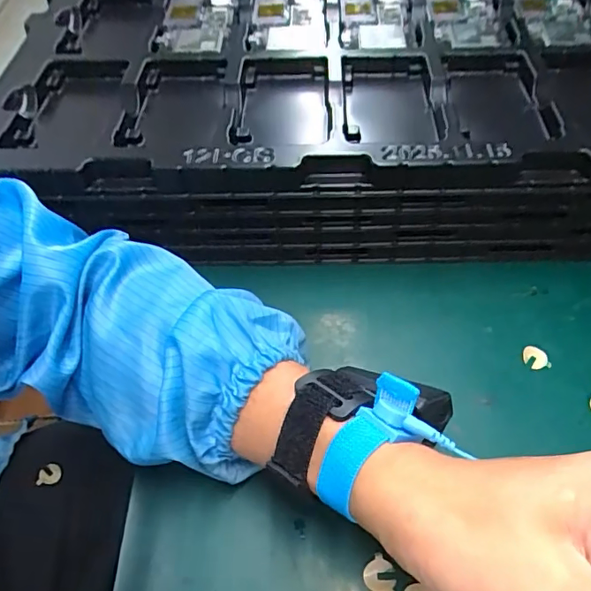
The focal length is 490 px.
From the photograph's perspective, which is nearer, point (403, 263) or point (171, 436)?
point (171, 436)

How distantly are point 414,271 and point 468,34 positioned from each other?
0.25 m

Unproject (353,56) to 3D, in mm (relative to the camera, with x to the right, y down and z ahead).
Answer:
(52, -203, 466)

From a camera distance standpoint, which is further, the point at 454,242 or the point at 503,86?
the point at 503,86

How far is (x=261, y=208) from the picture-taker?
37.9 cm

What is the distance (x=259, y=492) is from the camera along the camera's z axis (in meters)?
0.28

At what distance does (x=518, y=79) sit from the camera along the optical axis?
0.46m

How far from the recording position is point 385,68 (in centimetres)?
46.5

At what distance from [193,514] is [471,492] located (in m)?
0.17

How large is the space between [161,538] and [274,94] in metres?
0.37

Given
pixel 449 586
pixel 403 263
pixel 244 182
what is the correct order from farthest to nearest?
pixel 403 263
pixel 244 182
pixel 449 586

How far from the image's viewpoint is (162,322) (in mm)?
284

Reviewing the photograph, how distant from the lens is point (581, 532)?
0.15 m

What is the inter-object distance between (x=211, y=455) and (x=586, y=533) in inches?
7.05

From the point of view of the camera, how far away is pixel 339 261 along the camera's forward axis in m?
0.41

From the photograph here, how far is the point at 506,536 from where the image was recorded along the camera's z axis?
0.16 metres

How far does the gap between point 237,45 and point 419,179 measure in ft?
0.77

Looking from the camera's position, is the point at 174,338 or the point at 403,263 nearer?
the point at 174,338

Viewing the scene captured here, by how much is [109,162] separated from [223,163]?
8.0 centimetres

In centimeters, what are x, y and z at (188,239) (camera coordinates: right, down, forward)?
(-8.2, -4.0, 40.1)

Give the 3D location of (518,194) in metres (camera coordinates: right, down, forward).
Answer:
(0.160, -0.070, 0.361)

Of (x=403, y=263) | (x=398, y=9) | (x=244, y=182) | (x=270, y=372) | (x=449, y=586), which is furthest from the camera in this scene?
(x=398, y=9)

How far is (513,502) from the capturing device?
0.16 metres
